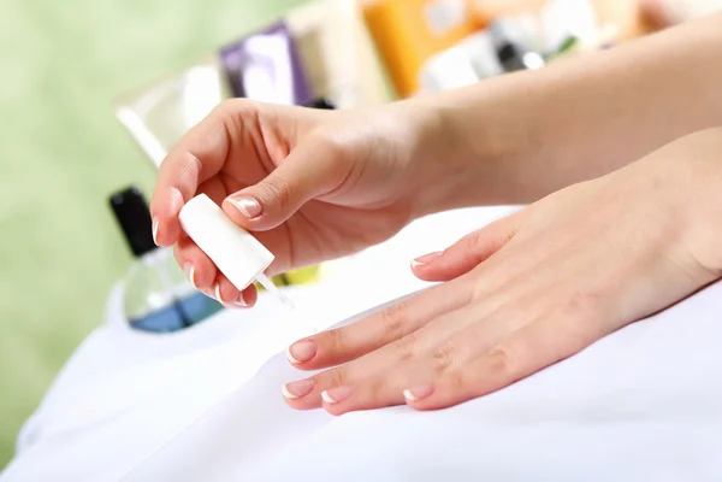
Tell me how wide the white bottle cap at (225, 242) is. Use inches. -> 0.5
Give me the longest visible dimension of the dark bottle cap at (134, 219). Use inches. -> 1.2
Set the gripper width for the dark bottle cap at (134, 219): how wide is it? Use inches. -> 0.5
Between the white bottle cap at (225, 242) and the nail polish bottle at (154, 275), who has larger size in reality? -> nail polish bottle
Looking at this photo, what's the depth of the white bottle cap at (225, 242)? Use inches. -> 13.8
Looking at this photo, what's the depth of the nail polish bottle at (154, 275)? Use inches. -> 20.4
